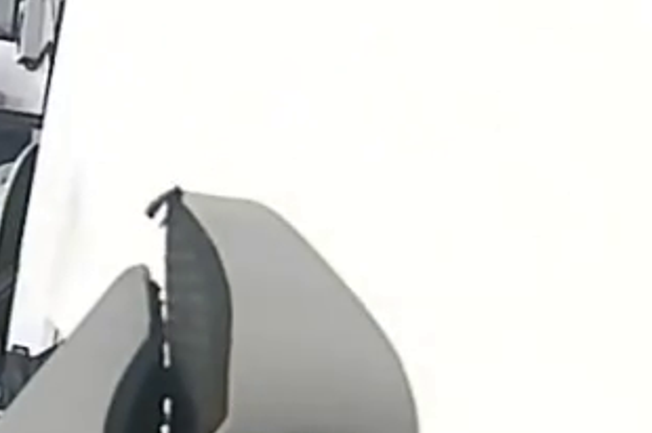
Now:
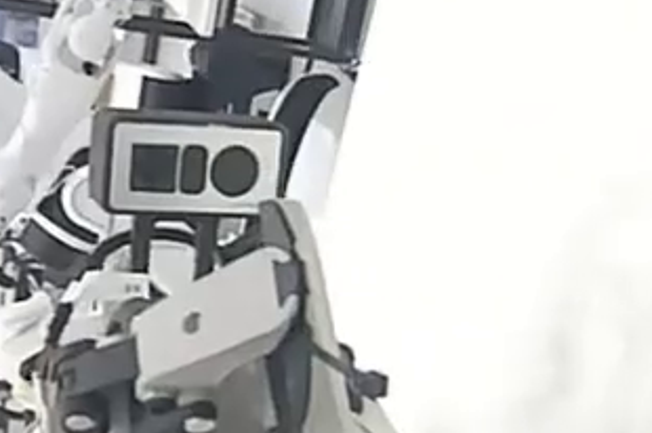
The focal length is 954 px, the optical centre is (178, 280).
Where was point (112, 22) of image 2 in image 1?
out of view
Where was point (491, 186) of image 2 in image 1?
[113, 178]
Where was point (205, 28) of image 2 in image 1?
out of view
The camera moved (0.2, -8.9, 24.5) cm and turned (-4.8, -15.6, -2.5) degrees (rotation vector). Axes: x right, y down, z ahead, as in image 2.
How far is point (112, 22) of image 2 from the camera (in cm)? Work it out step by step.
Same point in image 1: out of view, so can't triangulate
Estimated depth ≈ 153.4 cm
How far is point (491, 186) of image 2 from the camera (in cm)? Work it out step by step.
Same point in image 1: (113, 178)
Lens distortion: small
Without the rotation = (113, 178) rotated by (4.8, 15.6, 2.5) degrees = (383, 96)
Disparity in x = 383 - 491 = -108 px
Pixels from centre = 383 - 178 = 205 px
Depth = (focal length × move right - pixels from centre × move ahead) / disparity = (954 × 0.2 - 205 × 24.5) / (-108) = (190.8 - 5022.5) / (-108) = -4831.7 / (-108) = 44.7 cm
